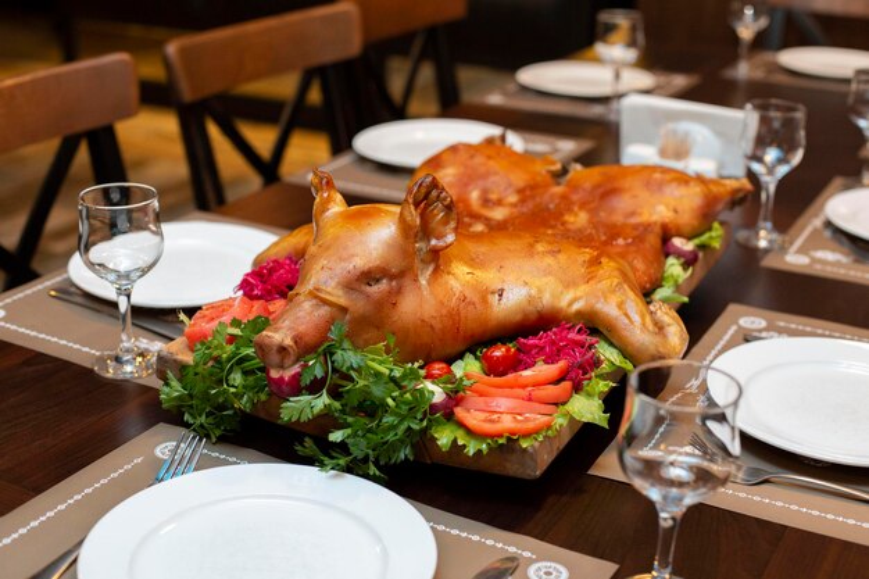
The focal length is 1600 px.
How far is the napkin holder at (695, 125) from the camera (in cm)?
212.0
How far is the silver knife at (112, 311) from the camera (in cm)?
170.1
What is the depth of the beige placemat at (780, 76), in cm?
299.0
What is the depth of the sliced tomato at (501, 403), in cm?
139.8
